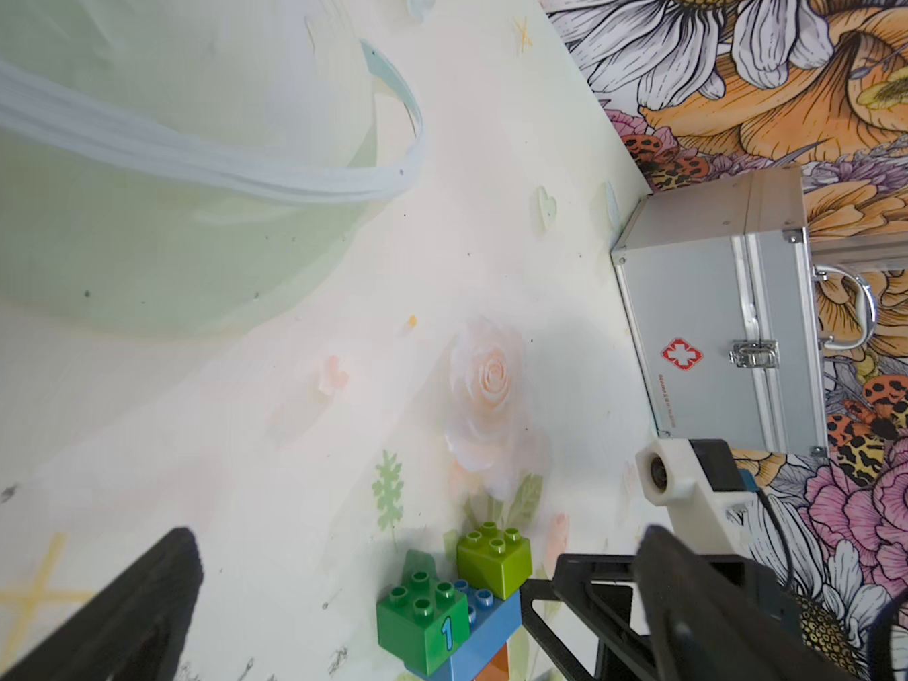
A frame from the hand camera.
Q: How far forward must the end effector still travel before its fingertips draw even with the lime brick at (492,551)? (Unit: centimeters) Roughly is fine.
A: 11 cm
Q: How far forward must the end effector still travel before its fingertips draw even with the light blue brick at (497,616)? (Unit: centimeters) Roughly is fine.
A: 8 cm
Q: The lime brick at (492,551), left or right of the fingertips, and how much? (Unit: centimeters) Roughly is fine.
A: 4 cm to the right
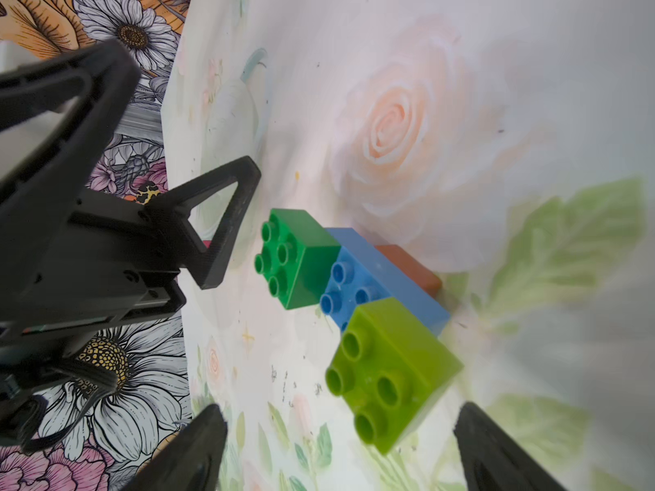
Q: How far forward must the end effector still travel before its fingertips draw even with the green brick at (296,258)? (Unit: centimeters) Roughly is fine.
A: 4 cm
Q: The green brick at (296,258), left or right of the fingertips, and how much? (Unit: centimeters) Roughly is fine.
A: 2 cm to the left
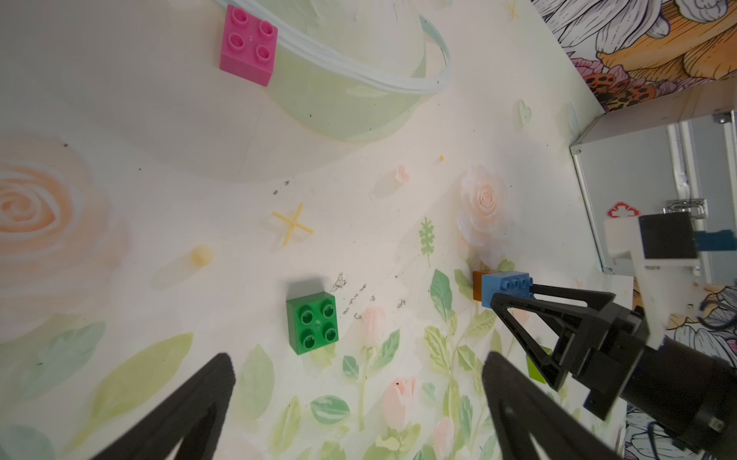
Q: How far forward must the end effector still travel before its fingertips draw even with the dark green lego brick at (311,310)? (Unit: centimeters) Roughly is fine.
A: 7 cm
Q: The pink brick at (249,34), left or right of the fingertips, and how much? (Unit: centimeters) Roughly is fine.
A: 7 cm to the left
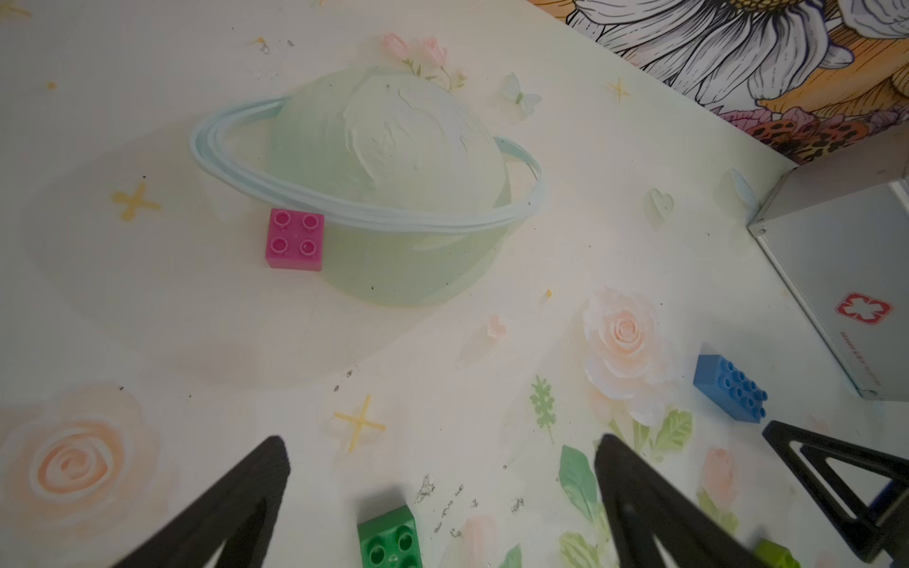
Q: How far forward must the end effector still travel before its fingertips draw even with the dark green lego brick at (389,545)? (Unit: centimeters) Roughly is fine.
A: 3 cm
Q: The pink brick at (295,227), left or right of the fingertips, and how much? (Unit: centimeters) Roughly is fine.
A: 9 cm to the left
